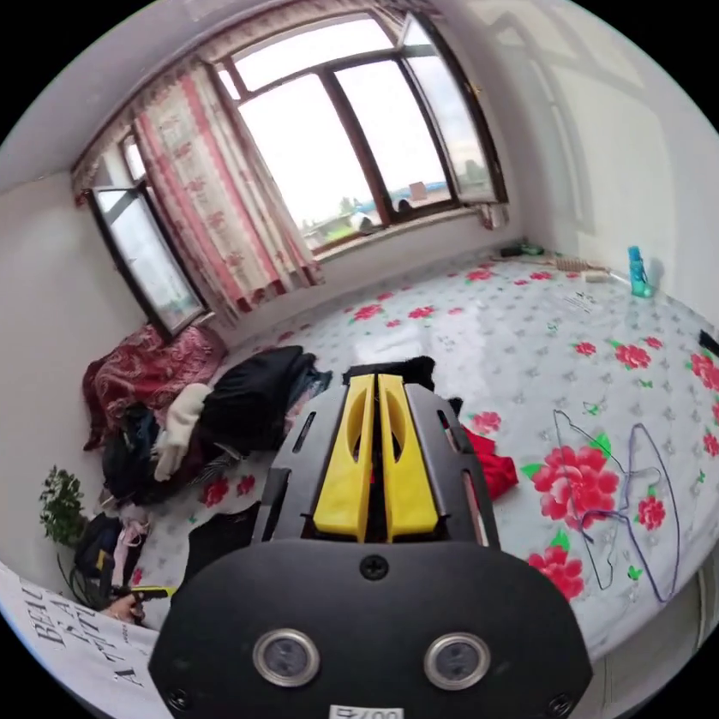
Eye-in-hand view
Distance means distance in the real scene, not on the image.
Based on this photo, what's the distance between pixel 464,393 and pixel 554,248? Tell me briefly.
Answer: Approximately 1.63 m.
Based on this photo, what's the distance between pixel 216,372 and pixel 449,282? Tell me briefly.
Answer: Approximately 1.76 m.
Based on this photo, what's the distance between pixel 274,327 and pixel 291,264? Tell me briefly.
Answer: Approximately 0.52 m.
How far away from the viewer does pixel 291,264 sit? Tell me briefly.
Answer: That's 1.59 m.
